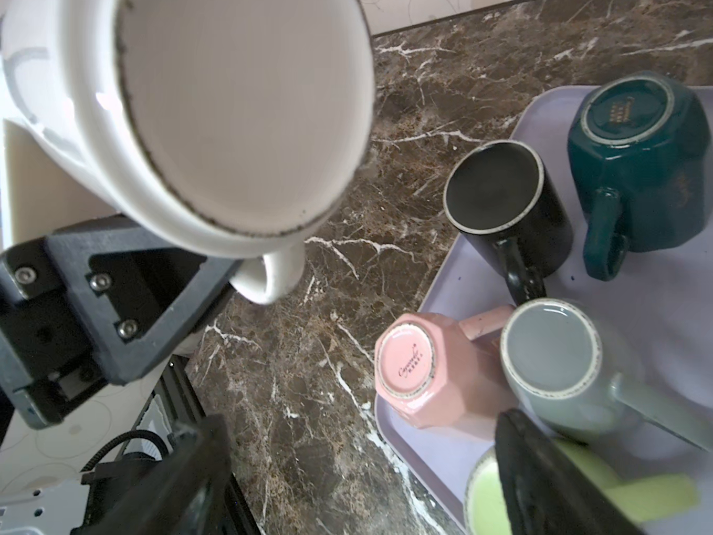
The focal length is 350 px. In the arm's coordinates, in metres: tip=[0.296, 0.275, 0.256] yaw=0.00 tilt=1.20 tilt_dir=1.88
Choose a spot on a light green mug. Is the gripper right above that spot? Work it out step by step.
Light green mug: at (482, 500)
Spot straight below the gripper: (573, 472)
Offset right in the picture: about -0.027 m
Offset up in the picture: about -0.015 m
Picture right, in the arm's axes = (cos(yaw), sin(yaw)) = (cos(0.00), sin(0.00)) = (1.000, 0.000)
Picture up, in the arm's axes = (-sin(yaw), cos(yaw)) = (0.000, 1.000)
Move = offset right * picture right + offset up * picture up = -0.027 * (1.000, 0.000) + (-0.015) * (0.000, 1.000) = (-0.027, -0.015) m
Goal = tip + move = (0.296, 0.275) + (-0.027, -0.015) = (0.269, 0.260) m
Distance to move = sqrt((-0.027)^2 + (-0.015)^2) = 0.031 m
Lined up (within 0.02 m)? 0.031 >= 0.02, so no
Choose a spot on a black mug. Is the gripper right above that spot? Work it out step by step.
Black mug: at (499, 195)
Spot straight below the gripper: (573, 472)
Offset right in the picture: about 0.023 m, ignoring height (the point only appears left of the landing spot because of the viewpoint)
Offset up in the picture: about 0.159 m
Picture right, in the arm's axes = (cos(yaw), sin(yaw)) = (cos(0.00), sin(0.00)) = (1.000, 0.000)
Picture up, in the arm's axes = (-sin(yaw), cos(yaw)) = (0.000, 1.000)
Move = offset right * picture right + offset up * picture up = 0.023 * (1.000, 0.000) + 0.159 * (0.000, 1.000) = (0.023, 0.159) m
Goal = tip + move = (0.296, 0.275) + (0.023, 0.159) = (0.319, 0.434) m
Distance to move = sqrt(0.023^2 + 0.159^2) = 0.161 m
Lined up (within 0.02 m)? 0.161 >= 0.02, so no
